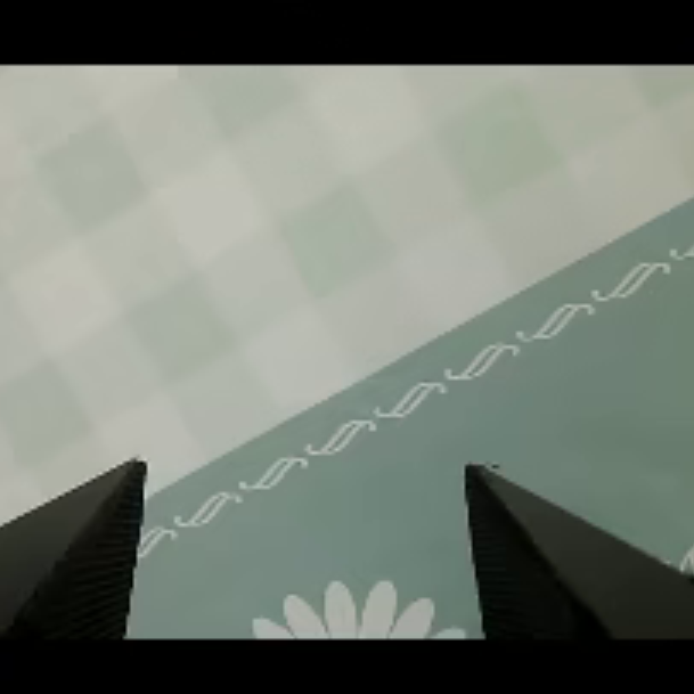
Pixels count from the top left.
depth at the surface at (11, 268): 0.37 metres.
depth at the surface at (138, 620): 0.38 metres.
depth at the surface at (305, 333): 0.36 metres.
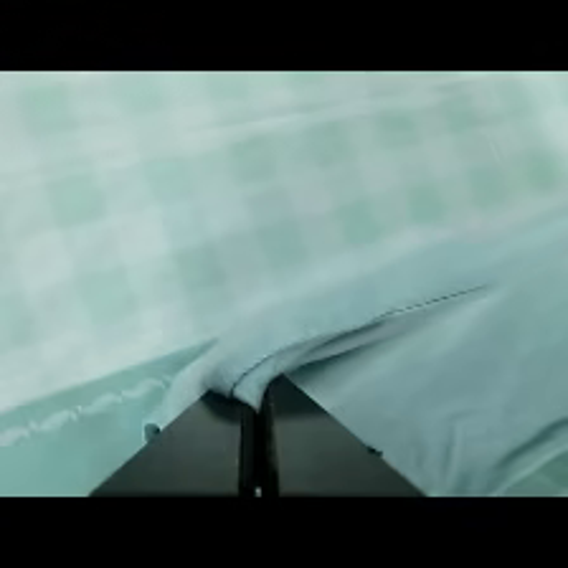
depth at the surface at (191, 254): 0.49 metres.
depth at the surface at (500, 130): 0.61 metres.
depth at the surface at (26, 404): 0.44 metres.
